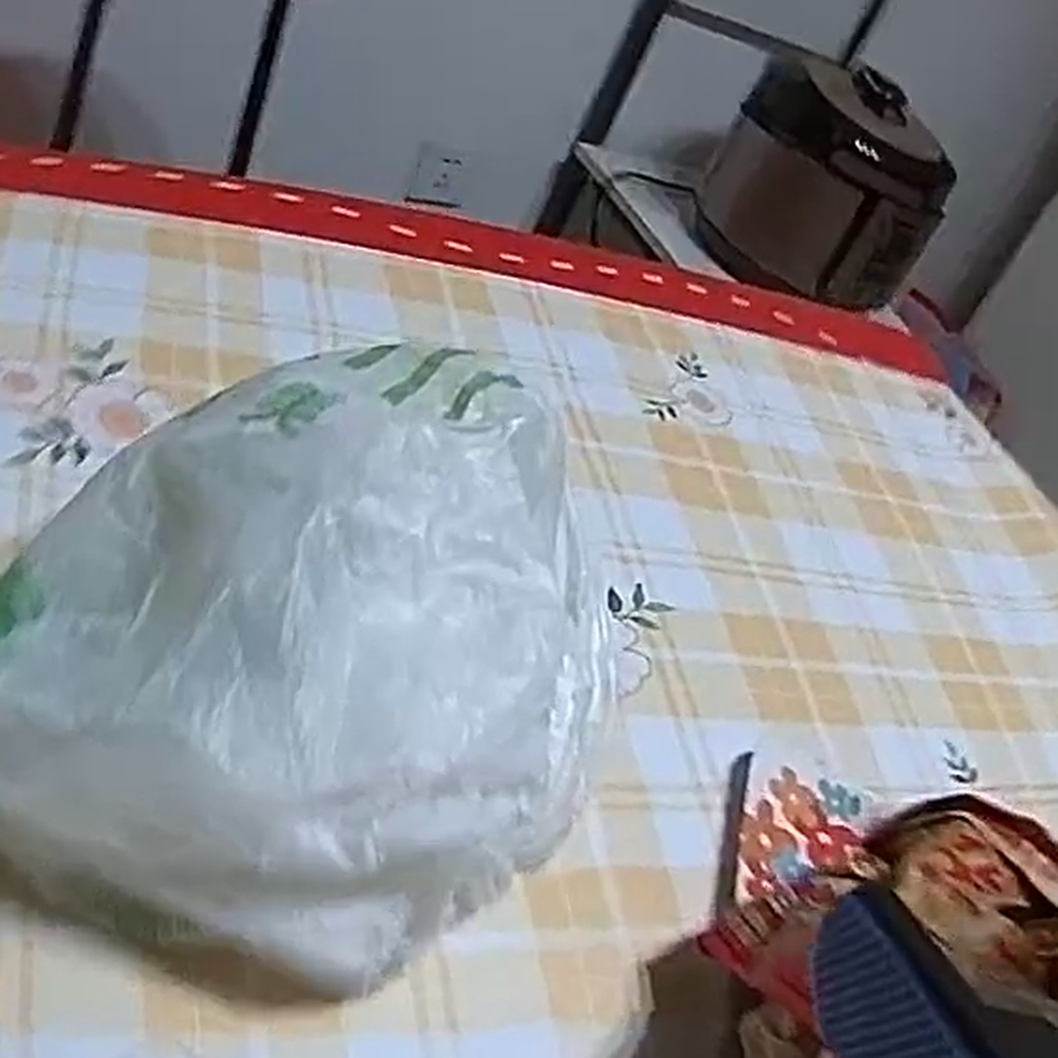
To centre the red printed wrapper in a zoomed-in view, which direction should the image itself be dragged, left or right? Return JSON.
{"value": "left"}
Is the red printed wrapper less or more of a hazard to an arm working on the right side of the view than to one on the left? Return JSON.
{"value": "more"}
